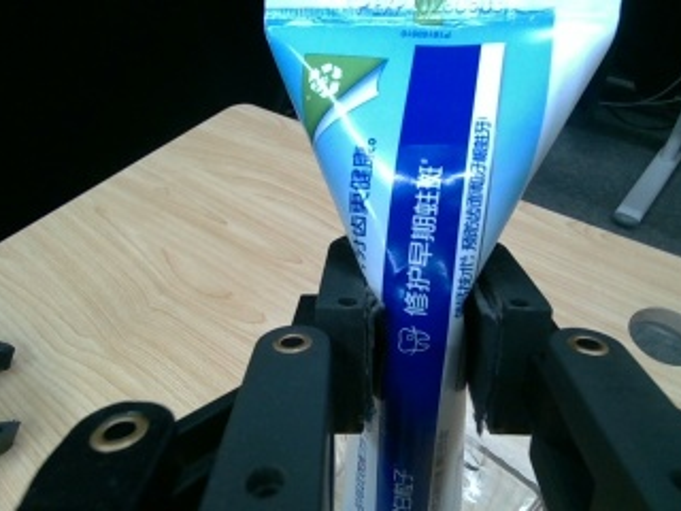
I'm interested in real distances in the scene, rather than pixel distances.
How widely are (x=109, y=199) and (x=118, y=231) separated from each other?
0.057m

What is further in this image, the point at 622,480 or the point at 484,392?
the point at 484,392

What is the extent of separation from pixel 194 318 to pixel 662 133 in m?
1.698

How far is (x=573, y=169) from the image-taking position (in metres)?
1.411

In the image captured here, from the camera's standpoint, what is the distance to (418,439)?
3.42 inches

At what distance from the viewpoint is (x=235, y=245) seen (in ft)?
1.412

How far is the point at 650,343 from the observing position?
31.1 centimetres

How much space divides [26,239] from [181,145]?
187mm

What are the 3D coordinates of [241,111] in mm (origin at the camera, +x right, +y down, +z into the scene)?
(-125, -184, 603)

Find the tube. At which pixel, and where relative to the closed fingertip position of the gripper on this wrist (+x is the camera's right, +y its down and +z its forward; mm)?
[426, 213], offset (-3, -13, -34)

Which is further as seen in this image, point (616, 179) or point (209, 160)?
point (616, 179)

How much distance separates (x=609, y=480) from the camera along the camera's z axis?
0.162 feet

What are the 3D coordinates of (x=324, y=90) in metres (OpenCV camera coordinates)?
(-0.003, -0.029, 0.080)

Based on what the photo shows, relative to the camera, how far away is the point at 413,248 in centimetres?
7.9

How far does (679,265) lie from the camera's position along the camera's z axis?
35.0 centimetres

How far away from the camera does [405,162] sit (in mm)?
77

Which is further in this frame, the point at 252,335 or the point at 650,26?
the point at 650,26

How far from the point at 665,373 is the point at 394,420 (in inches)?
11.62
